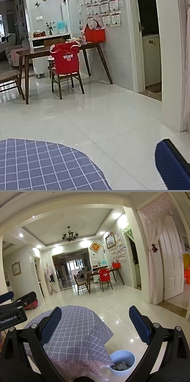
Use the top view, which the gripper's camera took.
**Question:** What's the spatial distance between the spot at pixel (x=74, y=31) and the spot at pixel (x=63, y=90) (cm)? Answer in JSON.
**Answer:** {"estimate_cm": 147.3}

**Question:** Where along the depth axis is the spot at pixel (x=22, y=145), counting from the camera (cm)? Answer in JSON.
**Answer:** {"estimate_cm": 67.4}

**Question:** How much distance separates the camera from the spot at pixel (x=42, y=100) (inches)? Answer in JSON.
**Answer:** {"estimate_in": 128.0}

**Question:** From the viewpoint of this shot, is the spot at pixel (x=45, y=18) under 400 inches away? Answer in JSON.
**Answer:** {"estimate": true}

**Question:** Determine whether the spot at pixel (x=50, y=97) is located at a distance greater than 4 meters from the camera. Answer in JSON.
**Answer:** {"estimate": false}

